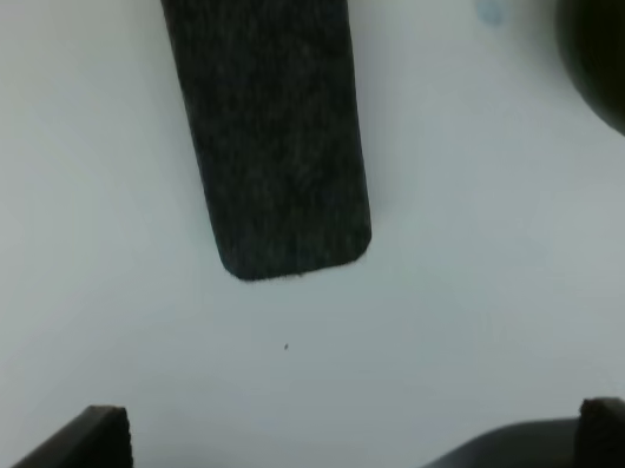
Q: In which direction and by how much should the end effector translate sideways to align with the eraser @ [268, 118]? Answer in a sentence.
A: It's 0.8 inches left.
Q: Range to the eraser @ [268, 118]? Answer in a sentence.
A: It's 8.1 inches away.
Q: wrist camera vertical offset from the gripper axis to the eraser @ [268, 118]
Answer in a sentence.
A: Jog 1.2 inches up.
